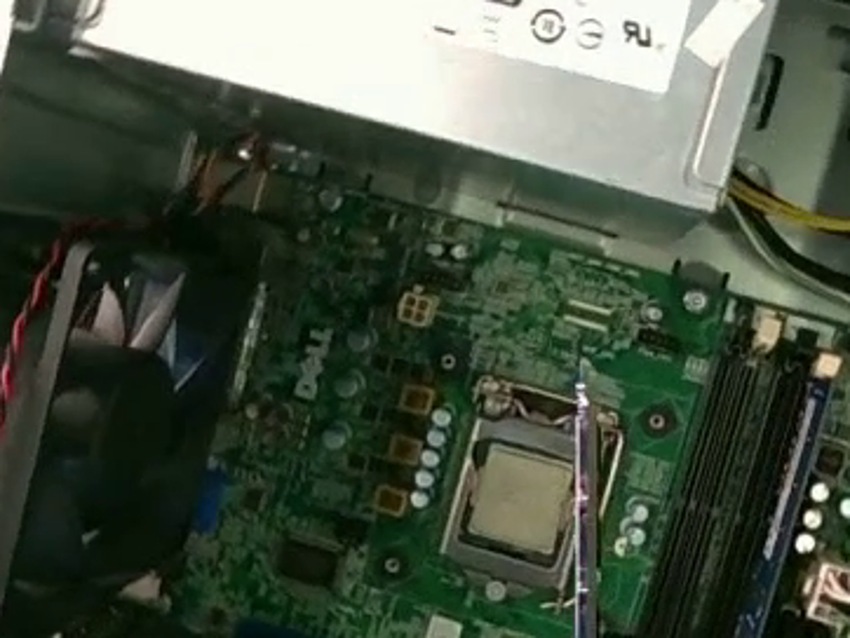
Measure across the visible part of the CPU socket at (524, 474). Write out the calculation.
Actual size ≈ 6.5 cm
Opposite edges: (501, 578), (543, 393)
Apparent size = √((543 − 501)² + (578 − 393)²) = 190 px
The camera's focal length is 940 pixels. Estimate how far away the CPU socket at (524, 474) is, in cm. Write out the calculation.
Depth = focal length × actual size / apparent size = 940 × 6.5 / 190 = 32.2 cm
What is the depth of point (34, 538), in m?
0.202
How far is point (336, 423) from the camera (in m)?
0.328
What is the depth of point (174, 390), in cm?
24.9
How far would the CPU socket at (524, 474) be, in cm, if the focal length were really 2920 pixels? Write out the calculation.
Depth = focal length × actual size / apparent size = 2920 × 6.5 / 190 = 99.9 cm
